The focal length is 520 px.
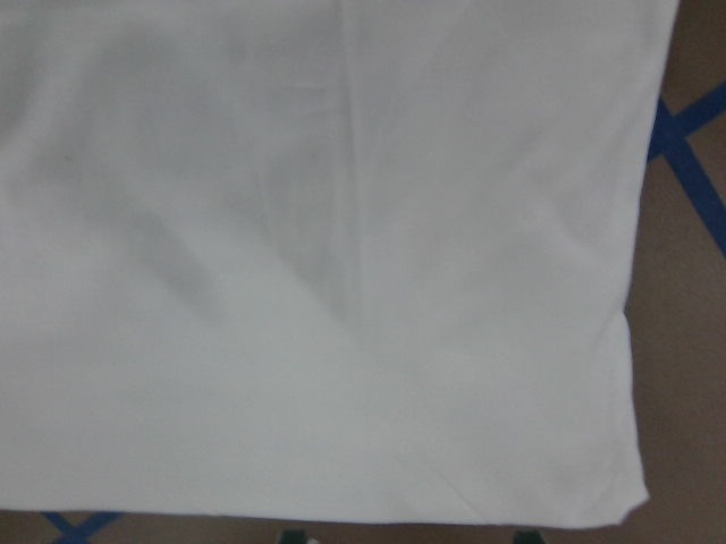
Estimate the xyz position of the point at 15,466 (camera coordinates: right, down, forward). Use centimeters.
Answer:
(-19.8, 11.1, 29.6)

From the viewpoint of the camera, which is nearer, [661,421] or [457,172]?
[457,172]

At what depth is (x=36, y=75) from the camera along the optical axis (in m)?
0.228

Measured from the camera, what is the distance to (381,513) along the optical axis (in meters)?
0.283

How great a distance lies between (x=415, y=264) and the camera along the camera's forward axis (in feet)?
0.778

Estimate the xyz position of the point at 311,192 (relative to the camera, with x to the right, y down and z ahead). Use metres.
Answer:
(-0.023, -0.035, 0.231)

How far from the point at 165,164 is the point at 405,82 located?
0.367 ft

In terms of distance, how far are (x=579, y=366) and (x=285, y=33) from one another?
0.197m

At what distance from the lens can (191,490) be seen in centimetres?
28.9

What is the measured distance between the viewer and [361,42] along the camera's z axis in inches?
8.34

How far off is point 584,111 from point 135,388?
9.82 inches

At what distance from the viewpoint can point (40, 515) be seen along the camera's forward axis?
1.034 feet

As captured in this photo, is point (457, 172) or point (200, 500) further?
point (200, 500)

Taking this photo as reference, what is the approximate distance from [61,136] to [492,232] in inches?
7.78

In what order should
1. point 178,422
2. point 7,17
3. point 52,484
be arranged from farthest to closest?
point 52,484 → point 178,422 → point 7,17

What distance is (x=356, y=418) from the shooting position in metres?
0.266

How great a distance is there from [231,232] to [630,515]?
0.247 metres

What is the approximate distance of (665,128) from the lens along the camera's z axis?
8.30 inches

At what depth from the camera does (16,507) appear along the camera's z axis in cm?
30.9

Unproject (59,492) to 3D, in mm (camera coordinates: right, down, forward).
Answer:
(-176, 128, 301)

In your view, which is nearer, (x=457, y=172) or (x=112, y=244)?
(x=457, y=172)

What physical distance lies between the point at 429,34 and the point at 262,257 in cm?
12.0

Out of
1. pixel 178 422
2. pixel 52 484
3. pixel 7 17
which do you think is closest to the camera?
pixel 7 17
